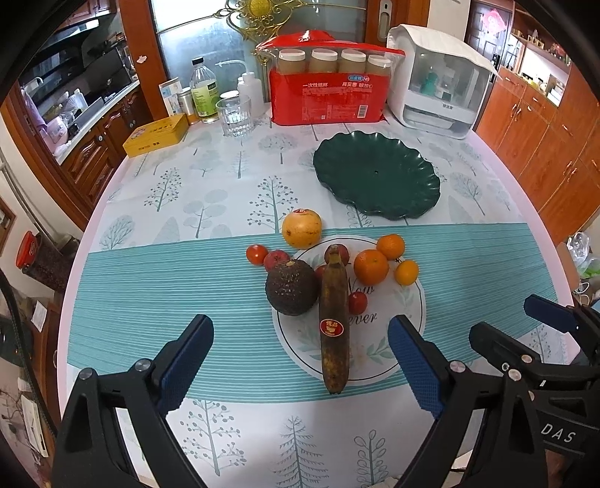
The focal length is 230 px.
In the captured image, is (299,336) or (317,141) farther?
(317,141)

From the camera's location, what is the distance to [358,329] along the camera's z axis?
10.52 inches

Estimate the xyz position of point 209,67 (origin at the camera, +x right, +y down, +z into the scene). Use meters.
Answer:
(-0.240, -0.501, 0.430)

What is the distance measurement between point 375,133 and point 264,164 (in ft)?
0.840

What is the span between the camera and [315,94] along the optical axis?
16.58 inches

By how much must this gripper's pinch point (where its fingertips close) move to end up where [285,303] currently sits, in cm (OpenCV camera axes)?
(-1.3, 1.6, 10.6)

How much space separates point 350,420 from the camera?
0.210 m

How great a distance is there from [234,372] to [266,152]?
0.406 meters

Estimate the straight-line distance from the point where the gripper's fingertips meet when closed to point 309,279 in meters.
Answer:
0.108

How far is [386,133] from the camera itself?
0.490 metres

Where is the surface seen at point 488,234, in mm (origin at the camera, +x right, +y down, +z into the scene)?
(369, -38, 336)

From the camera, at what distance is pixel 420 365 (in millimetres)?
76

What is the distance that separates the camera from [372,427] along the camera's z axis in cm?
20.4

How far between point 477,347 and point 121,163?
31.38 inches

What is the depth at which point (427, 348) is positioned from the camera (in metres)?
0.080

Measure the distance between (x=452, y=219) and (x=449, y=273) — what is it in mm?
118

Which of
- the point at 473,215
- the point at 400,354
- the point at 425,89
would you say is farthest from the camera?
the point at 425,89

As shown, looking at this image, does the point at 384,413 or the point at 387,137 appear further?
the point at 387,137

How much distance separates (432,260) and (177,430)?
17.07 inches

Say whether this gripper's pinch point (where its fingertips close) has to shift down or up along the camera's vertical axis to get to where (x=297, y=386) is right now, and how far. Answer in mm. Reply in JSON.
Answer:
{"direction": "down", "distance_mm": 116}

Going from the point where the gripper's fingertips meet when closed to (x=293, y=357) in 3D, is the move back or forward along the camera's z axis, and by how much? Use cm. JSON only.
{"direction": "forward", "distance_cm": 12.1}

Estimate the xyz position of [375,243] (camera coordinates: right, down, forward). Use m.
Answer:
(0.114, -0.016, 0.329)

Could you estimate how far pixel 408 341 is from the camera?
0.090 metres

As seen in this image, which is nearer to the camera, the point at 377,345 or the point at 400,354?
the point at 400,354

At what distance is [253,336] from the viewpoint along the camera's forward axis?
0.872 feet

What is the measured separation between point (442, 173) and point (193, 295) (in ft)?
1.764

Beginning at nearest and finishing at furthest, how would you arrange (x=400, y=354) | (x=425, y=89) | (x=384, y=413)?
1. (x=400, y=354)
2. (x=384, y=413)
3. (x=425, y=89)
